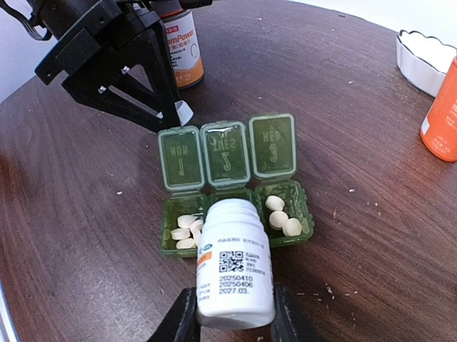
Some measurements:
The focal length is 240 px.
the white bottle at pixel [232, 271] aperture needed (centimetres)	3.0
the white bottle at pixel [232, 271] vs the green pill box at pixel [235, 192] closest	white bottle
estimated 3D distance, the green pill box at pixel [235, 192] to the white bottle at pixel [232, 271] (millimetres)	73
